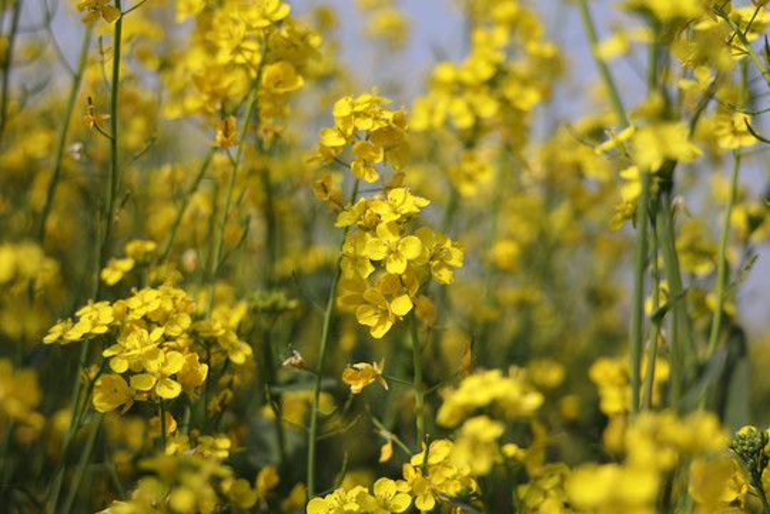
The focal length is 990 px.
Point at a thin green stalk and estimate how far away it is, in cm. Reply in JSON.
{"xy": [642, 260], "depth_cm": 33.3}
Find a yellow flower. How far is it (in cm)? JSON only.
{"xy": [392, 247], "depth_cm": 30.5}
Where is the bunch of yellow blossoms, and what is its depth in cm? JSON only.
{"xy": [382, 220], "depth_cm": 31.0}
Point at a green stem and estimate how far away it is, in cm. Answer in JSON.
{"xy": [321, 364], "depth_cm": 34.3}
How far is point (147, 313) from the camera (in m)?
0.331
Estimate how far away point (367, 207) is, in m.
0.319
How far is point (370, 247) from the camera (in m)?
0.308
